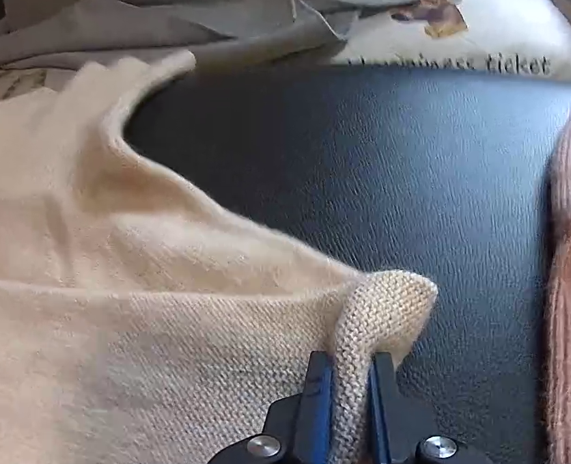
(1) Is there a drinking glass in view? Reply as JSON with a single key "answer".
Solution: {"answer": "no"}
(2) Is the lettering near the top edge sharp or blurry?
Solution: Somewhat blurry
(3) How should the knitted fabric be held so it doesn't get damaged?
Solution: Grip gently, without pulling the knit
(4) Between the spot at pixel (570, 442) and the spot at pixel (116, 337), how much farther out is the latter? No need to be exact.
Solution: 41 mm.
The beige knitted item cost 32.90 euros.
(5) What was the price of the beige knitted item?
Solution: 32.90 euros
(6) For this image, determine the depth of the spot at pixel (519, 54). No need to be exact.
Solution: 465 mm.
